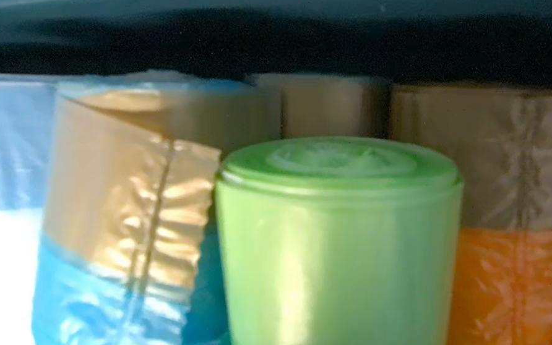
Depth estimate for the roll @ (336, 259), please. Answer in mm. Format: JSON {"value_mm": 64}
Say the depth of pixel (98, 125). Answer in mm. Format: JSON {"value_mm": 78}
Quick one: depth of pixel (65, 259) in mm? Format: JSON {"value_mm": 82}
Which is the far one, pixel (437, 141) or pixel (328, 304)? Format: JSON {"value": "pixel (437, 141)"}
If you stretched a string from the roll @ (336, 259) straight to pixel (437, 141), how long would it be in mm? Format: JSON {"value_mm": 39}
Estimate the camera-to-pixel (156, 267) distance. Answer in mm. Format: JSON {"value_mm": 75}
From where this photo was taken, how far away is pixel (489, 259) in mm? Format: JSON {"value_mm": 84}
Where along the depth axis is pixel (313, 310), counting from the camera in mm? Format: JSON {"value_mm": 66}
